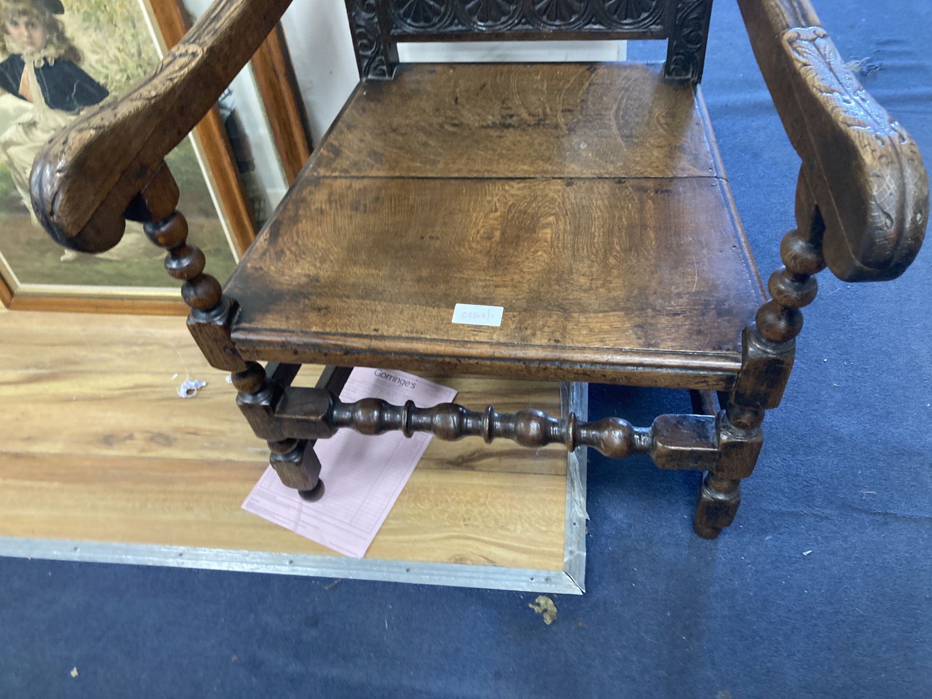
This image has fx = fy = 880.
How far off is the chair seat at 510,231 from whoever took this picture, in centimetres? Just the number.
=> 99.3
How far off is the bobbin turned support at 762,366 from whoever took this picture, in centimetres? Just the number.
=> 86.5
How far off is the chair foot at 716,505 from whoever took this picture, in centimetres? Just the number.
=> 110.9
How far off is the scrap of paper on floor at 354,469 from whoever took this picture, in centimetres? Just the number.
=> 128.6
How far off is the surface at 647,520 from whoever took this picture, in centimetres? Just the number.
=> 121.7
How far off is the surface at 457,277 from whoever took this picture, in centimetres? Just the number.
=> 95.1
